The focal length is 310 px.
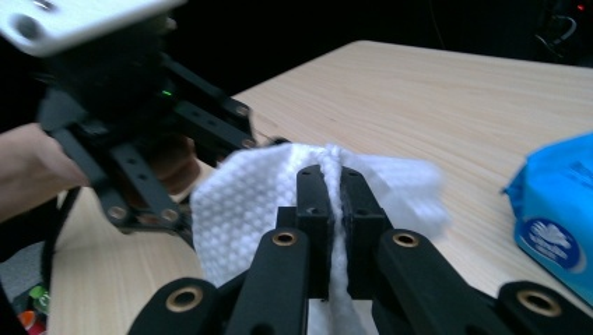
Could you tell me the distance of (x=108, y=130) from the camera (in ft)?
0.487

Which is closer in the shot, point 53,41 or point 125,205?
point 53,41

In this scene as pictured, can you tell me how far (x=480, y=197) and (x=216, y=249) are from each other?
0.222m

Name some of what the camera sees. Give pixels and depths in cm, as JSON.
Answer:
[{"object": "white wipe", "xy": [244, 210], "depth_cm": 11.1}]

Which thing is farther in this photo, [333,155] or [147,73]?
[147,73]

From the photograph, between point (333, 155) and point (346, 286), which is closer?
point (346, 286)

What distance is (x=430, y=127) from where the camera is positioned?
1.106 feet

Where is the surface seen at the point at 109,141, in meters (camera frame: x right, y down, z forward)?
(-0.093, -0.013, 0.150)

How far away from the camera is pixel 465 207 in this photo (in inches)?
9.48

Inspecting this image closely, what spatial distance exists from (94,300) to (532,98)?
480 millimetres

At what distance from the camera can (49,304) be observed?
25.8 centimetres

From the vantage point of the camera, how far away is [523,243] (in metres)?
0.192

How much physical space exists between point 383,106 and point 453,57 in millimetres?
176

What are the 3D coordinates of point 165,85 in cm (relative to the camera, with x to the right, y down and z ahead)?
(-7.2, -4.5, 16.8)

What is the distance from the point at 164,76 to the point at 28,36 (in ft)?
0.203

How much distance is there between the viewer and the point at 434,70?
1.481 feet

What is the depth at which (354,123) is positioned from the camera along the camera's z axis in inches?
15.03

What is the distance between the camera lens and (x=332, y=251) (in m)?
0.082
